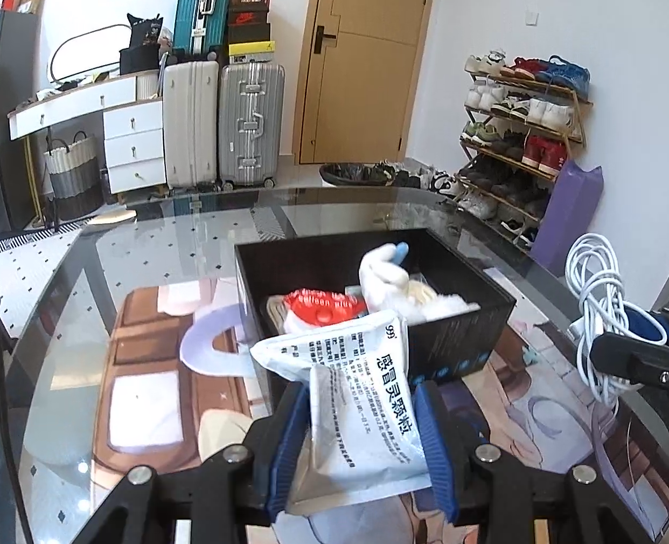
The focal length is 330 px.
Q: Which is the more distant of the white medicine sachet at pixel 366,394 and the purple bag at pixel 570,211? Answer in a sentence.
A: Comparing the purple bag at pixel 570,211 and the white medicine sachet at pixel 366,394, the more distant object is the purple bag.
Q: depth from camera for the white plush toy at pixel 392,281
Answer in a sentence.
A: The camera is separated from the white plush toy at pixel 392,281 by 230 mm.
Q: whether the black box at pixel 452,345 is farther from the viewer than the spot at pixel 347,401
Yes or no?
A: yes
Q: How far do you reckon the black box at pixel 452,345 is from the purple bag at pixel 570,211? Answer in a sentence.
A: Measured in 3D, the distance from the black box at pixel 452,345 to the purple bag at pixel 570,211 is 1342 mm.
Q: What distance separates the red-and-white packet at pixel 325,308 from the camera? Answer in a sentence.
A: The red-and-white packet at pixel 325,308 sits 221 mm from the camera.
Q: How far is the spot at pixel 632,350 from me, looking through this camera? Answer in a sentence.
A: Measured from the camera, the spot at pixel 632,350 is 98 mm away.
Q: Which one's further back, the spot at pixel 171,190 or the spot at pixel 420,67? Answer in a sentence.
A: In this photo, of the spot at pixel 171,190 and the spot at pixel 420,67, the more distant one is the spot at pixel 420,67.
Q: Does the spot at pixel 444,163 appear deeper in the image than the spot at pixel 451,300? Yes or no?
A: yes
